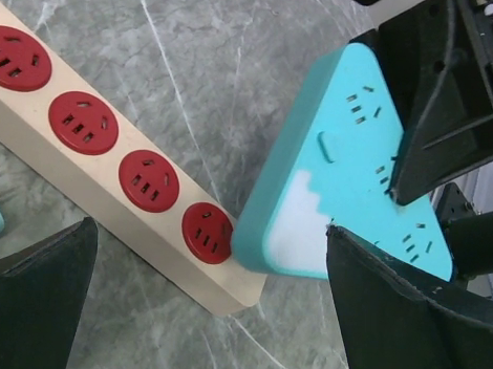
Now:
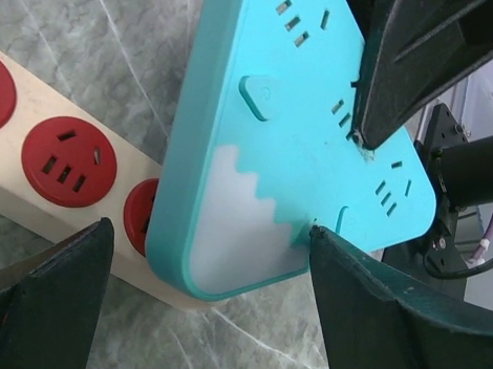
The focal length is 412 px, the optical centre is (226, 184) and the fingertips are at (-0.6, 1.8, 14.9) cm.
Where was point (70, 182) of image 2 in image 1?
[149, 194]
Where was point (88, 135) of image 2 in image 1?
[161, 165]
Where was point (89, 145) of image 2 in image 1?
[162, 171]
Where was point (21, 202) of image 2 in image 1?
[116, 203]
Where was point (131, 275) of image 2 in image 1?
[181, 275]
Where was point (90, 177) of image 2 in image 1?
[162, 193]
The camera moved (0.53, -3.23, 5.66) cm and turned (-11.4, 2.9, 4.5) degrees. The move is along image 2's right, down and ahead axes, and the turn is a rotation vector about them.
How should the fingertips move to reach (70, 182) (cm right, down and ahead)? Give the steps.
Match in image 1: (149, 194)
Lens distortion: small
Without the rotation = (149, 194) rotated by (11.4, -2.9, -4.5) degrees = (124, 118)
Shift in y = 118 - 182 = -64 px
Pixels from centre = 118 - 184 = -66 px
Depth = (focal length * move down - pixels from centre * move ahead) / shift = (412 * (-3.23) - (-66) * 5.66) / (-64) = (-1330.76 - (-373.56)) / (-64) = -957.2 / (-64) = 15.0 cm
Right of the camera = (x - centre x) * depth / focal length = (70 - 226) * 15.0 / 412 = -5.7 cm
Down from the camera = (y - centre y) * depth / focal length = (182 - 184) * 15.0 / 412 = -0.1 cm
From the fingertips = (right, down, depth) - fingertips = (-5.7, -0.1, 15.0) - (-0.6, 1.8, 14.9) = (-5.1, -1.9, 0.1) cm
Would the fingertips close on that exact spot? no
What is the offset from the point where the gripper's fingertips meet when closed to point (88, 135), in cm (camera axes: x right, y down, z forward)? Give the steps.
Match in image 1: (161, 165)
Lens distortion: small
Without the rotation = (161, 165) rotated by (11.4, -2.9, -4.5) degrees = (133, 87)
Shift in y = 87 - 135 = -48 px
Pixels from centre = 87 - 184 = -97 px
Depth = (focal length * move down - pixels from centre * move ahead) / shift = (412 * (-3.23) - (-97) * 5.66) / (-48) = (-1330.76 - (-549.02)) / (-48) = -781.74 / (-48) = 16.3 cm
Right of the camera = (x - centre x) * depth / focal length = (88 - 226) * 16.3 / 412 = -5.5 cm
Down from the camera = (y - centre y) * depth / focal length = (135 - 184) * 16.3 / 412 = -1.9 cm
From the fingertips = (right, down, depth) - fingertips = (-5.5, -1.9, 16.3) - (-0.6, 1.8, 14.9) = (-4.9, -3.7, 1.4) cm
Would the fingertips close on that exact spot? no
